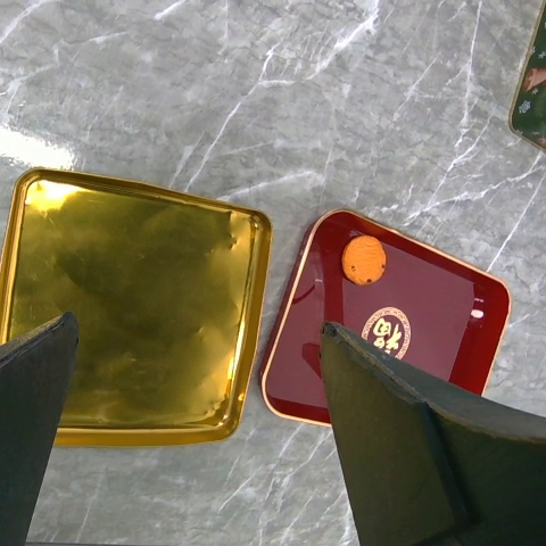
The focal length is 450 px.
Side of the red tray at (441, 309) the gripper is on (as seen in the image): left
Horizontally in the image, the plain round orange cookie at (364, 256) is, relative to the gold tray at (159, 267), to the right.
